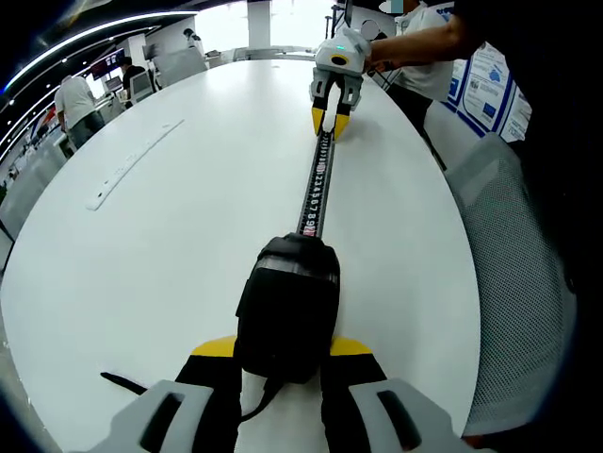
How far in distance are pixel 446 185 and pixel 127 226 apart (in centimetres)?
51.7

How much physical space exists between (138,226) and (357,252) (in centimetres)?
26.5

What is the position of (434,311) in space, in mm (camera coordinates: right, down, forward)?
(150, 75, 158)

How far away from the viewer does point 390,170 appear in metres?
0.28

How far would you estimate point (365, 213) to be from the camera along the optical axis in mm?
222

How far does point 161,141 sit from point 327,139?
1.110 ft

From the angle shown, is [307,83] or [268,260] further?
[307,83]

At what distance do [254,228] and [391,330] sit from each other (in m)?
0.17

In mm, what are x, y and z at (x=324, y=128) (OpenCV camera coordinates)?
(64, -213, 336)

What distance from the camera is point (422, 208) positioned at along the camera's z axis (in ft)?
0.77

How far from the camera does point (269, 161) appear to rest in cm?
26.8

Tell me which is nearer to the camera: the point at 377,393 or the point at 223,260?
the point at 377,393

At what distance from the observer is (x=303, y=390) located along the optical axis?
4.89 inches

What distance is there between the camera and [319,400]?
119mm

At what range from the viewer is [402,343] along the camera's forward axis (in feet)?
0.47

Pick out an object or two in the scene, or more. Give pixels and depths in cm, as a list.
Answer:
- case (287, 302): 8.3 cm

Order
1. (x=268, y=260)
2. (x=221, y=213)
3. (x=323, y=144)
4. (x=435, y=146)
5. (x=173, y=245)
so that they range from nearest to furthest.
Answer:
(x=268, y=260) < (x=173, y=245) < (x=221, y=213) < (x=323, y=144) < (x=435, y=146)

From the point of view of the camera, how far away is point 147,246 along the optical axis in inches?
7.31
